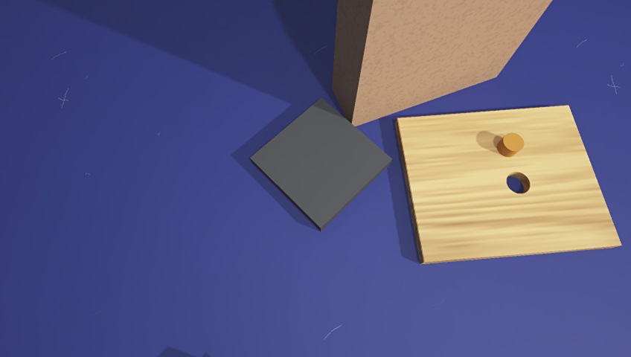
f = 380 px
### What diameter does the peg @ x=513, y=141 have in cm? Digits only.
1.3

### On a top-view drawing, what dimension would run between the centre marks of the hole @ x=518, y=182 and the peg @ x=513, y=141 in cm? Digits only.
2.5

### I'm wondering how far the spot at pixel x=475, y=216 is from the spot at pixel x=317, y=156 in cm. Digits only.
10.7

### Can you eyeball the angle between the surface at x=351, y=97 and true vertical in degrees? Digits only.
0

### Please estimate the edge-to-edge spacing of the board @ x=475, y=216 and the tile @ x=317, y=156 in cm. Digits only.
0.9

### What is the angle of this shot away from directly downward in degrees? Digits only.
21

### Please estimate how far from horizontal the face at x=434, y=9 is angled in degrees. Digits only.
90

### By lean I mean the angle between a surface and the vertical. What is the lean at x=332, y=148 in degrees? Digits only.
90

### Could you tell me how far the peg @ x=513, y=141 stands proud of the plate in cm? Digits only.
0.9

